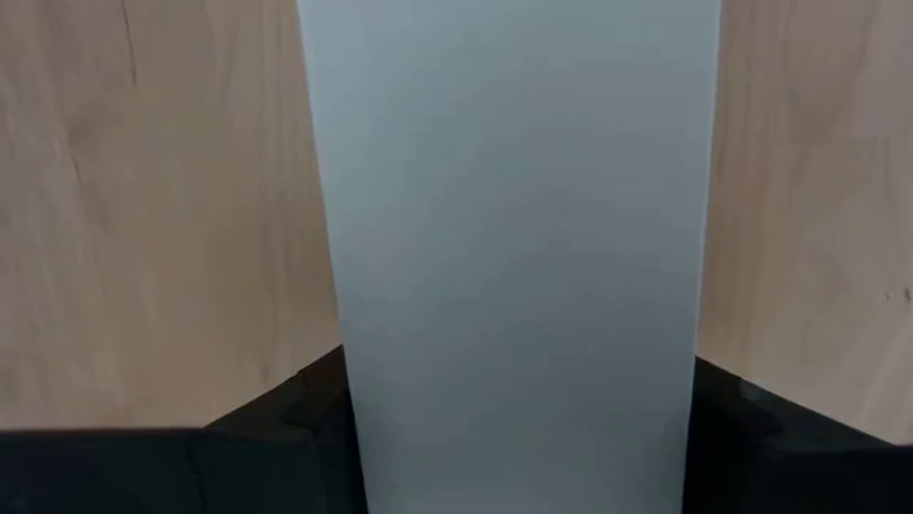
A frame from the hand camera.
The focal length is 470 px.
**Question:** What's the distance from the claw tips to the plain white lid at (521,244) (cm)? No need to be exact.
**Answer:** ~5 cm

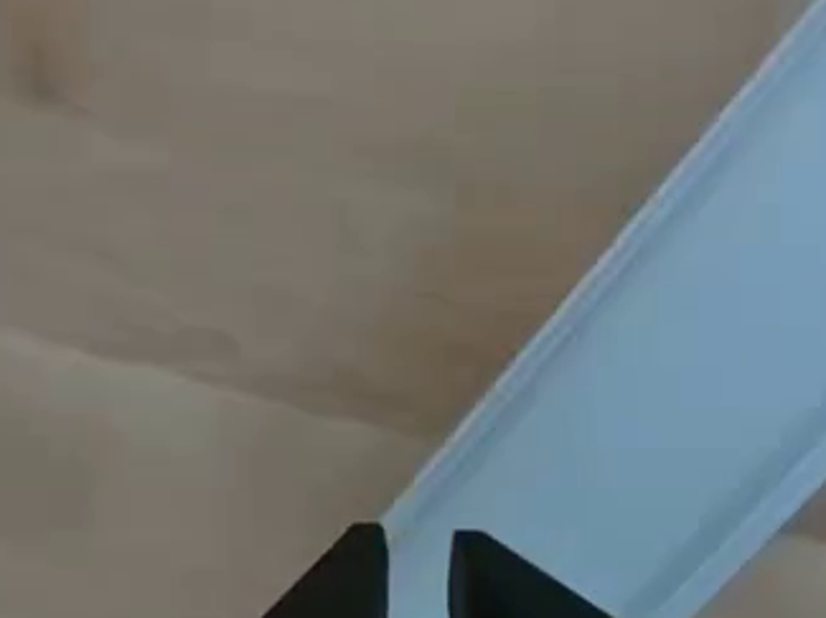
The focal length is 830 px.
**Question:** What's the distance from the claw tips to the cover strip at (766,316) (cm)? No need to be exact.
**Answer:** ~8 cm

